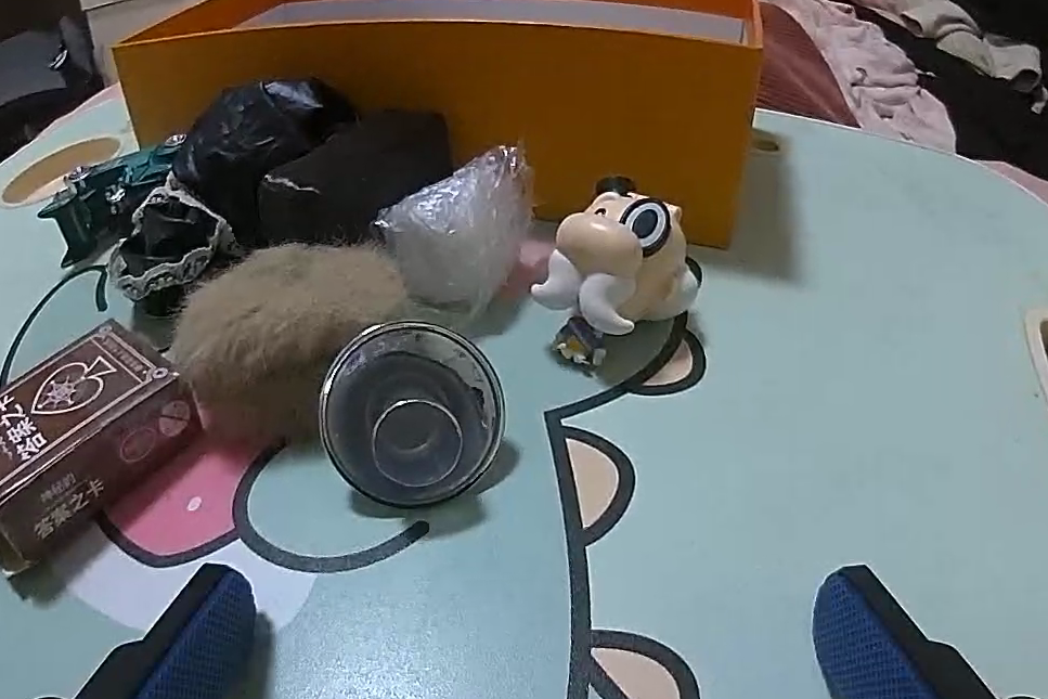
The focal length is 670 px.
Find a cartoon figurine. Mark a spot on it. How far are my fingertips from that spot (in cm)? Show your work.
Where the fingertips would meet: at (539, 569), depth ≈ 12.9 cm
Cartoon figurine: at (617, 270), depth ≈ 14.1 cm
Forward = object depth - fingertip depth = 14.1 - 12.9 = 1.2 cm
Right of the fingertips ≈ 1.7 cm
Down from the fingertips ≈ -6.1 cm
Distance = sqrt(forward^2 + right^2 + down^2) = sqrt(1.2^2 + 1.7^2 + (-6.1)^2) = 6.4 cm
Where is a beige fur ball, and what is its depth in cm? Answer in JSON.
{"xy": [261, 334], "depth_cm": 12.4}
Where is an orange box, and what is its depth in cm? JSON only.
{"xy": [617, 69], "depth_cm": 16.4}
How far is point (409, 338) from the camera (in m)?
0.124
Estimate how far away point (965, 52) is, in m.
0.873
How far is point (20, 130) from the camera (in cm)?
119.1
